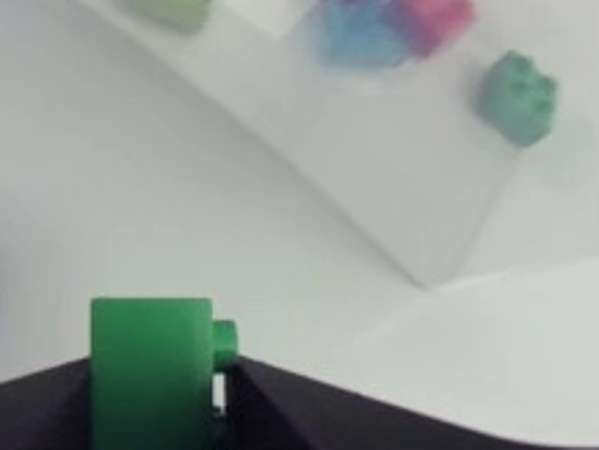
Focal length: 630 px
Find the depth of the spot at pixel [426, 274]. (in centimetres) 25.0 centimetres
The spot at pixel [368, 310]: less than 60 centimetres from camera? Yes
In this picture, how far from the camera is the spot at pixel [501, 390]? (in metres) 0.246 metres
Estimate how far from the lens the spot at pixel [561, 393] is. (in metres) 0.256 metres
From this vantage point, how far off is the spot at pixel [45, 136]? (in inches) 8.6 inches
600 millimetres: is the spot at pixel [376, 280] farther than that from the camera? No
